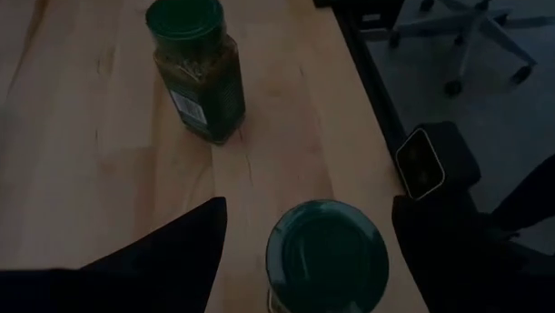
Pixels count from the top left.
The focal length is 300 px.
Where along the depth axis is pixel (x=495, y=86), counting from the camera? Give it in centimetres.
~144.9 cm
I want the one farther from the camera, pixel (x=356, y=226) or pixel (x=481, y=217).
pixel (x=481, y=217)
depth of pixel (x=511, y=182) relative to pixel (x=378, y=16), how much more
Give it in centimetres.
~59.6 cm
At what distance from the camera does pixel (x=116, y=52) appear? Give it in centimetres.
~31.3 cm
What depth does the camera see pixel (x=274, y=65) at? Give it in centimetres.
~30.3 cm
